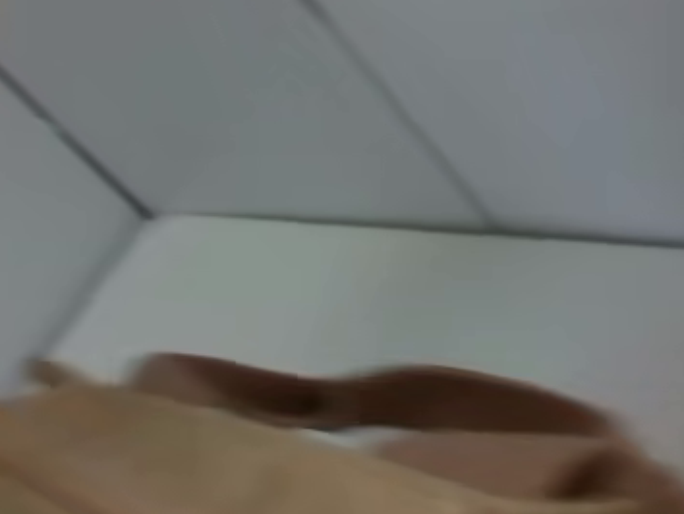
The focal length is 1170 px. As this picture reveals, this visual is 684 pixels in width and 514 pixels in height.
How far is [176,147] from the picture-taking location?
31.62 inches

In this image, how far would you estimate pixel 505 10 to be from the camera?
484 mm

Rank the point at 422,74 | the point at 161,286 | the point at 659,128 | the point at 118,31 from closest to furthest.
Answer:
the point at 659,128
the point at 422,74
the point at 118,31
the point at 161,286

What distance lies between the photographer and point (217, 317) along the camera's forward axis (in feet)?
2.578

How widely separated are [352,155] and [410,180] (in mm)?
38

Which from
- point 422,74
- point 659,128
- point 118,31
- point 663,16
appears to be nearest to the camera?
point 663,16

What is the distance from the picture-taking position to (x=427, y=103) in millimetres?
576

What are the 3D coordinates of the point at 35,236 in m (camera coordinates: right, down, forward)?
(-0.240, -0.016, 0.904)

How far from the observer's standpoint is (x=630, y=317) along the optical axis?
552 mm

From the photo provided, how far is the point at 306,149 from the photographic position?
0.698 m

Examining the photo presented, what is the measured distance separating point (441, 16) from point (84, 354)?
1.537 feet

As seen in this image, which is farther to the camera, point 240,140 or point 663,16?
point 240,140

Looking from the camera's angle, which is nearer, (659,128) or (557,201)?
(659,128)

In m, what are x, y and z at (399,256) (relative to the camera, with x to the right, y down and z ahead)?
(0.034, -0.001, 0.695)

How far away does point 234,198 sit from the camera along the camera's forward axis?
2.683 feet

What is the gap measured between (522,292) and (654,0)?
20.7 cm

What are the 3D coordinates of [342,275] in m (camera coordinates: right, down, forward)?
(0.001, 0.011, 0.720)

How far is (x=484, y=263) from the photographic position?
64.1 centimetres

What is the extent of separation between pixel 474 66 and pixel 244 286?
0.308m

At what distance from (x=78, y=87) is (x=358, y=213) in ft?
0.763

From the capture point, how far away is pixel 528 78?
51.5 cm

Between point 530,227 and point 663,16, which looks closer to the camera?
point 663,16

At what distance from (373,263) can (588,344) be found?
18.0 centimetres
